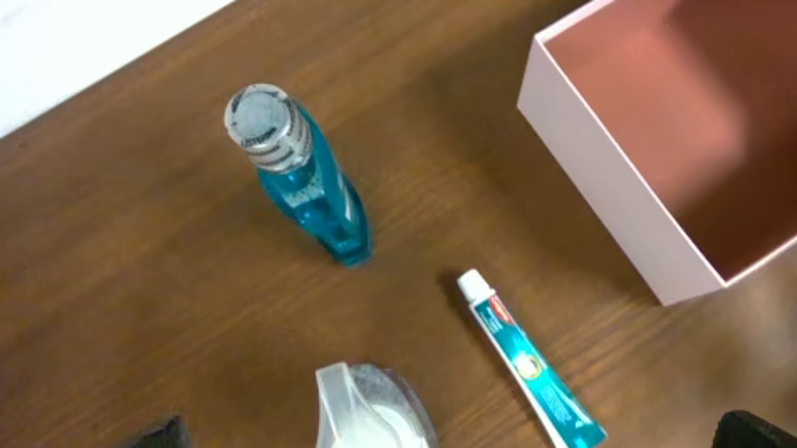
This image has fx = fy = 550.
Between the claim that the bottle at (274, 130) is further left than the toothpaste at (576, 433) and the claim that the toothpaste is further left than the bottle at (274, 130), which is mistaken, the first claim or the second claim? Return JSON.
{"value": "the second claim"}

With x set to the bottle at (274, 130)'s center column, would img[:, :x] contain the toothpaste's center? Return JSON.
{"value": "no"}

